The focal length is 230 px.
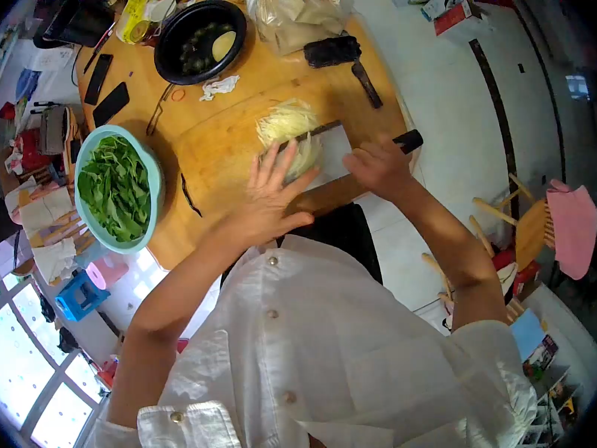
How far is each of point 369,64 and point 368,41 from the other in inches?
2.61

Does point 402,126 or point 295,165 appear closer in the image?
point 295,165

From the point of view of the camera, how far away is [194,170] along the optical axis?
46.7 centimetres

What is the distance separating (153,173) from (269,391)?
41.0 cm

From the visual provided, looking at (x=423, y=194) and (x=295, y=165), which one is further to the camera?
(x=295, y=165)

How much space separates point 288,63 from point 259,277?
1.385 ft

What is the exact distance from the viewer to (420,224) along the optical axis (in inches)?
12.32

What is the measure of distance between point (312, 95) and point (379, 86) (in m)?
0.148

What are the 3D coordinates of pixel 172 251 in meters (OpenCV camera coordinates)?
(-0.348, 0.079, 0.564)

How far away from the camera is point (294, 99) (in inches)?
15.85

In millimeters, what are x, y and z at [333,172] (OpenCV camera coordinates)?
(54, -78, 338)

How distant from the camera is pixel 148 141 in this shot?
456mm

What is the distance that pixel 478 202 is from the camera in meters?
1.210

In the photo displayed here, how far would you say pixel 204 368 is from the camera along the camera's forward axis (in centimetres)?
15.4

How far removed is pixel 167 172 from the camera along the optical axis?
1.565ft

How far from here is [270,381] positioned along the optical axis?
0.502 ft

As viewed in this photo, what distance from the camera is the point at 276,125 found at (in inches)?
15.66

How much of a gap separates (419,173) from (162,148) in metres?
1.258

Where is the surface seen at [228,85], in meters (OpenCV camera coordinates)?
(-0.150, -0.297, 0.409)

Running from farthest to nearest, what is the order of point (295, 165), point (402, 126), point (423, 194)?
point (402, 126), point (295, 165), point (423, 194)

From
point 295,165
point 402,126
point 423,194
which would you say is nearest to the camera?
point 423,194

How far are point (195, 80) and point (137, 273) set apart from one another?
1785 mm
